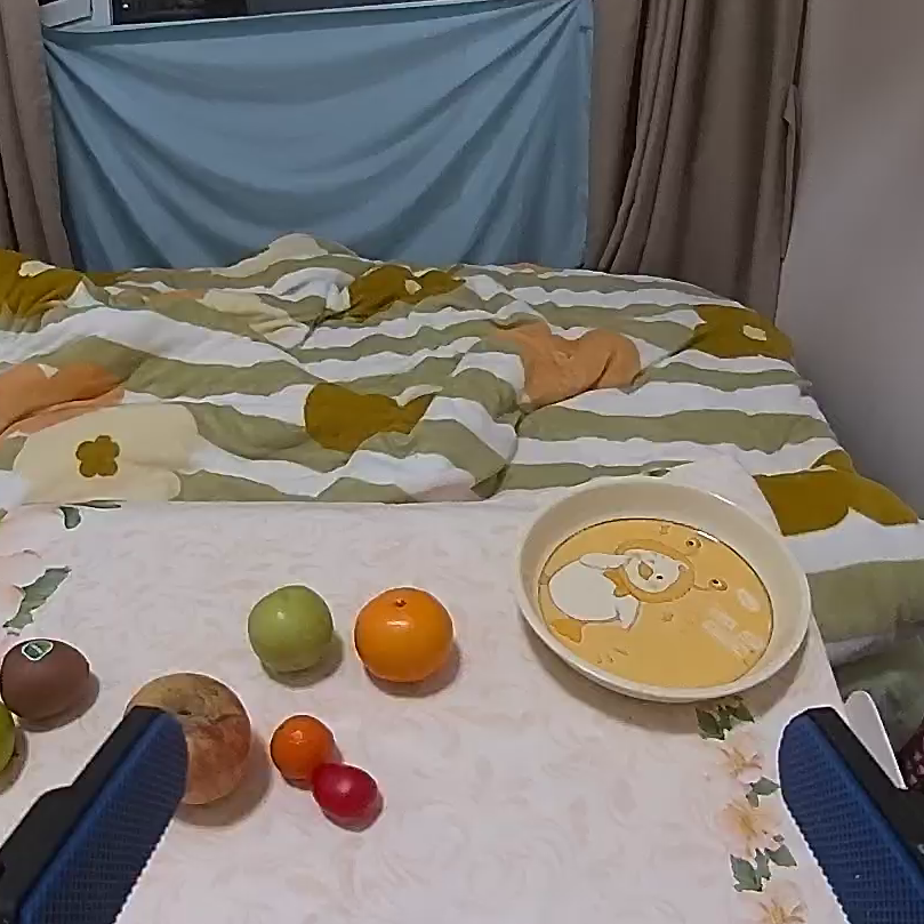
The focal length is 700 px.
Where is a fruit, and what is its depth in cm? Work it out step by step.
Location: (291, 621)
Edge pixels: (256, 652), (327, 607)
Size in pixels = sqrt((327 - 256)^2 + (652 - 607)^2) = 84 px
Real size ≈ 5.1 cm
Depth = focal length * real size / size in pixels = 700 * 5.1 / 84 = 42.5 cm
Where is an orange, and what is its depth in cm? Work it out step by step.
Location: (406, 626)
Edge pixels: (354, 635), (454, 635)
Size in pixels = 454 - 354 = 100 px
Real size ≈ 5.8 cm
Depth = focal length * real size / size in pixels = 700 * 5.8 / 100 = 40.6 cm
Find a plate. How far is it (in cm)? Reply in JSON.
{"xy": [659, 591], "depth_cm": 47.0}
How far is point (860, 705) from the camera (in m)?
0.363
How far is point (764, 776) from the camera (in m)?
0.361
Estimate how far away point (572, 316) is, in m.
1.225
